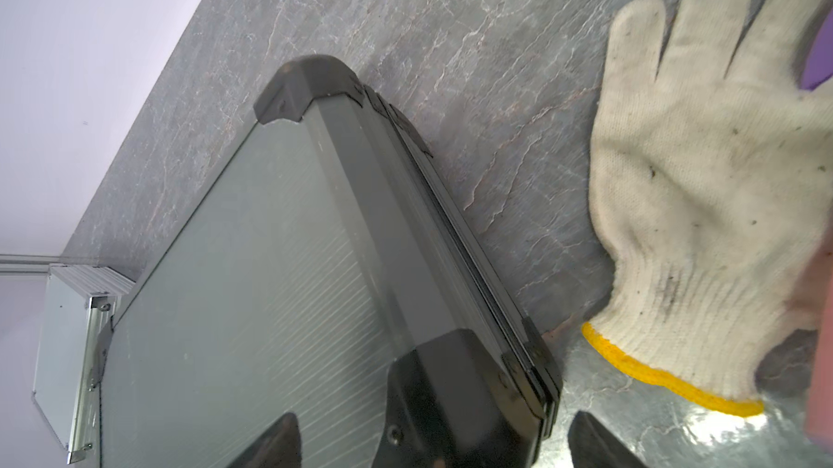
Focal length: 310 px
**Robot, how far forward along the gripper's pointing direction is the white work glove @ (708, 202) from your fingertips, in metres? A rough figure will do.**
Around 0.08 metres

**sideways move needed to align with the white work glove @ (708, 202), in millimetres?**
Right 130 millimetres

